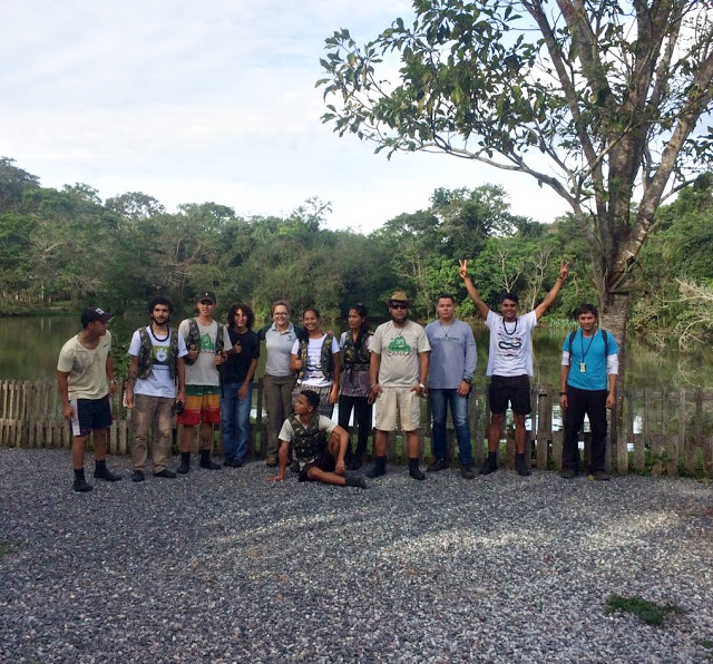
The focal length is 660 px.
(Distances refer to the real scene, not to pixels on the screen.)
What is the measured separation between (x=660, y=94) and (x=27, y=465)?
7651 millimetres

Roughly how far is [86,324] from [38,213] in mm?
61646

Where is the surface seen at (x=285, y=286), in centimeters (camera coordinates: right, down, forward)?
(-471, -301, 4425)

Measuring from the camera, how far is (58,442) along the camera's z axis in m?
8.02

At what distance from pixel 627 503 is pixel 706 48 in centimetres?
483

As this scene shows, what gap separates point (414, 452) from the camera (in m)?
6.44

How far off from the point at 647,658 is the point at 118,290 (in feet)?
114

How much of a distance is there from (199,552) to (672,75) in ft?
21.5

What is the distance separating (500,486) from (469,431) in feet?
2.37

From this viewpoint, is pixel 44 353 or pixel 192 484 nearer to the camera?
pixel 192 484

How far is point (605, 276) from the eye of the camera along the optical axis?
289 inches

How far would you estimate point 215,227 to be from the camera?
5569cm

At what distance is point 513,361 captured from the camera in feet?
21.1

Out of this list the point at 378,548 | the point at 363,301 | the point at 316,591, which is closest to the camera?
the point at 316,591

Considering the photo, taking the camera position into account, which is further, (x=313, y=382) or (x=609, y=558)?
(x=313, y=382)

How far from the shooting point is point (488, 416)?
6836 mm

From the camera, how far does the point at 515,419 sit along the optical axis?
6566 millimetres

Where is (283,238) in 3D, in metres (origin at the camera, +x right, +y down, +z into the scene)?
(-5.35, -6.83, 48.72)

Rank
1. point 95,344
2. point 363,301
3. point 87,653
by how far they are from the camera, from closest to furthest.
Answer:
point 87,653 < point 95,344 < point 363,301

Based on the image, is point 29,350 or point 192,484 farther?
point 29,350

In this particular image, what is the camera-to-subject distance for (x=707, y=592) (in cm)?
377

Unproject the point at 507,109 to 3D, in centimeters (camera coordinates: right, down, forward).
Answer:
(150, -220, 659)

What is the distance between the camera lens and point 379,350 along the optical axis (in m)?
6.50
